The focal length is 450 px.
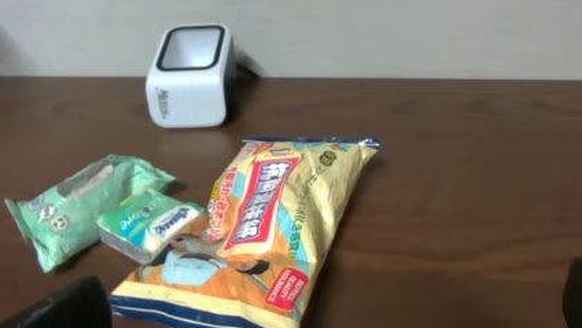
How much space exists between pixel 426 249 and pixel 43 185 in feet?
1.188

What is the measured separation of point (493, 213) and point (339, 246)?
127 millimetres

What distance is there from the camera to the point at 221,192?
13.55 inches

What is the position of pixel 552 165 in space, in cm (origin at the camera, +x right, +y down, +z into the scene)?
(24.0, 0.2, 39.0)

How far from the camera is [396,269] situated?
31.1 centimetres

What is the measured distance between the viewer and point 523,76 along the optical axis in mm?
540

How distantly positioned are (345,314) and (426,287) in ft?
0.190

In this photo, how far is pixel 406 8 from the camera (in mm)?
522

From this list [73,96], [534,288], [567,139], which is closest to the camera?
[534,288]

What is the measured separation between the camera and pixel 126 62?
65.4 cm

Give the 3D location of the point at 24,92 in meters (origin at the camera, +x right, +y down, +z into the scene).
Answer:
(-0.379, -0.102, 0.659)

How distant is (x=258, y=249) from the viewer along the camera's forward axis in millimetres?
288

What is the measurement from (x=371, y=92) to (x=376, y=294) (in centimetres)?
31.4

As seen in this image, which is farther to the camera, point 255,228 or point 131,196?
point 131,196

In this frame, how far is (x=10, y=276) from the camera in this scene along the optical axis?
13.85 inches

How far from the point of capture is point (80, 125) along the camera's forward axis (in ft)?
1.818

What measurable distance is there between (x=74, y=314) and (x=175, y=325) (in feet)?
0.668

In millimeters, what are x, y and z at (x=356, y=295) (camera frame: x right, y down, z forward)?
(44, 88, 298)

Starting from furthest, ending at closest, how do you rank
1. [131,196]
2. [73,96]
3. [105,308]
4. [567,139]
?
[73,96] > [567,139] > [131,196] > [105,308]

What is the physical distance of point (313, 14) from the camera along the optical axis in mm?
552

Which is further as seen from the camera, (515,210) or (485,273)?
(515,210)

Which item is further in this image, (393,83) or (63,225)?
(393,83)

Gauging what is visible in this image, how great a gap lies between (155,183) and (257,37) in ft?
0.924
